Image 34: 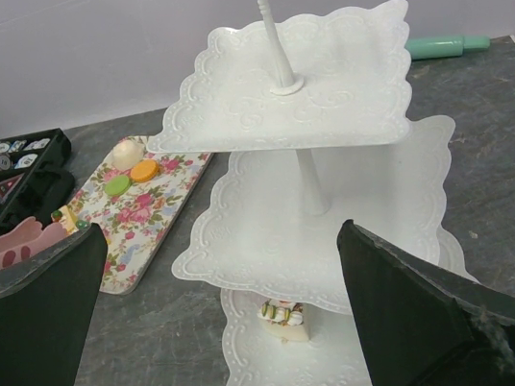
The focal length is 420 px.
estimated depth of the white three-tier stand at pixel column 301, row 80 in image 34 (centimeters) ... 27.3
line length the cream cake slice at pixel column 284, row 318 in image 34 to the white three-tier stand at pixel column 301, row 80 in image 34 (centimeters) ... 22.8
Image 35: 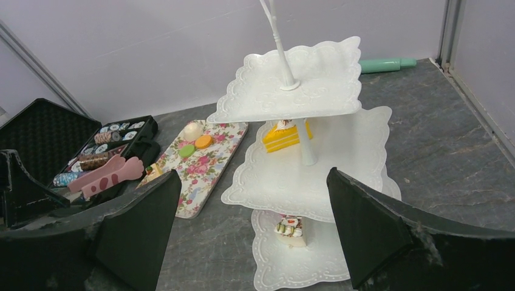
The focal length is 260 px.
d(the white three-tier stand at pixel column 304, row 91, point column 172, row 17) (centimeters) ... 59.1
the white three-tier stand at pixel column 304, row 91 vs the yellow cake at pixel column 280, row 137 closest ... white three-tier stand
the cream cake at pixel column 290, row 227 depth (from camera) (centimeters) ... 40.4
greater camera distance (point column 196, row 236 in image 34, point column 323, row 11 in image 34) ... point column 323, row 11 in image 34
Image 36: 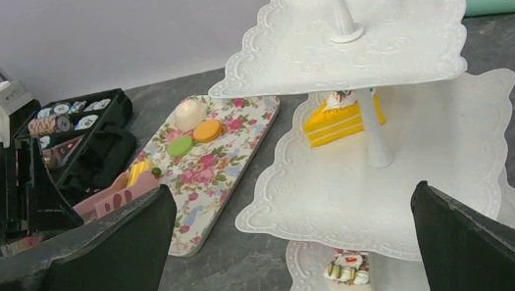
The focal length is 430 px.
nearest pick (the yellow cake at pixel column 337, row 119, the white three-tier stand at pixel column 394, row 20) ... white three-tier stand
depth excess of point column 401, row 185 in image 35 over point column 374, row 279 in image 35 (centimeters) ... 34.0
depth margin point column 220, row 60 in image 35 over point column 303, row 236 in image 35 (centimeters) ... 37.2
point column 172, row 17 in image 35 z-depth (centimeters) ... 70.6
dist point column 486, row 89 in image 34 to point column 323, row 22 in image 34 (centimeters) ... 39.9
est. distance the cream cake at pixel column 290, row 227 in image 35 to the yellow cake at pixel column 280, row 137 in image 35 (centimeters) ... 13.9
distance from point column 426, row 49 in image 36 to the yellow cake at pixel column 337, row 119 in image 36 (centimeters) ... 15.2
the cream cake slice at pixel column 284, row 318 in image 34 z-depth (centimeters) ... 39.6
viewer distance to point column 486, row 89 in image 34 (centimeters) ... 59.6
